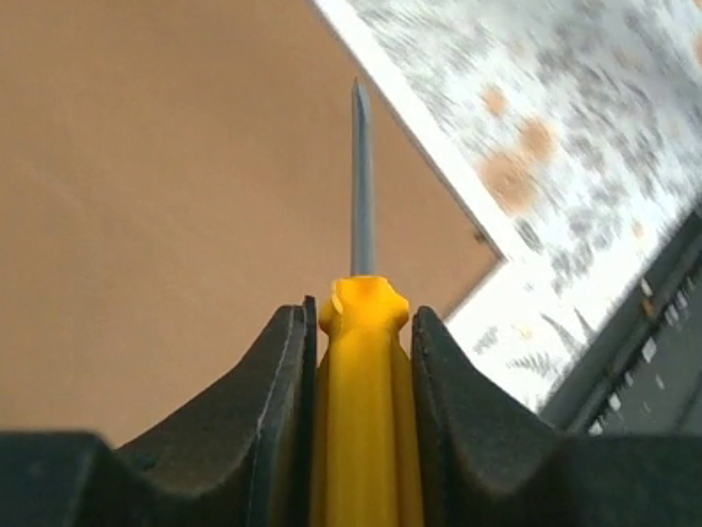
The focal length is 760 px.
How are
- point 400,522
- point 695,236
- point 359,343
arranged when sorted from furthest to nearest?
point 695,236 > point 359,343 > point 400,522

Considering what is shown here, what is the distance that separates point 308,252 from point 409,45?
16.2cm

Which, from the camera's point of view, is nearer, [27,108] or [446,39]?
[27,108]

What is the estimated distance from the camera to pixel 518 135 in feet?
1.583

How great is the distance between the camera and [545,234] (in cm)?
47.6

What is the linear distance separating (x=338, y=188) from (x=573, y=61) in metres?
0.234

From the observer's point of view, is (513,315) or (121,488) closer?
(121,488)

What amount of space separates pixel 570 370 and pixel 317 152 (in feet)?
0.677

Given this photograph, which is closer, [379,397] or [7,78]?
[379,397]

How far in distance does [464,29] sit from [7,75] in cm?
27.8

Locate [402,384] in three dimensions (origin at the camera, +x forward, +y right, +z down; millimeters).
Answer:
(121, 8, 19)

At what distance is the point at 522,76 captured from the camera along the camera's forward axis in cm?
49.6

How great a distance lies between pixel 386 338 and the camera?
0.423 ft

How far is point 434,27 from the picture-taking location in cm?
47.0

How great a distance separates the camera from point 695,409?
49.9cm

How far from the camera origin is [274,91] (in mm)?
386

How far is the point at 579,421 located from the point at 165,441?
413 mm

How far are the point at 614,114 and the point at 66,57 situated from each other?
0.368 meters

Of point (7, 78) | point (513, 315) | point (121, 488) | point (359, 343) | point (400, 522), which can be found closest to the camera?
point (121, 488)

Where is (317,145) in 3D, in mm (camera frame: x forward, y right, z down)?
(390, -17, -61)

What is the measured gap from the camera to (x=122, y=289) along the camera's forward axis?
1.090 ft

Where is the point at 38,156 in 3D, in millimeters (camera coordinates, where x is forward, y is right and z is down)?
(327, -134, -46)

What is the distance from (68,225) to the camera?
327mm
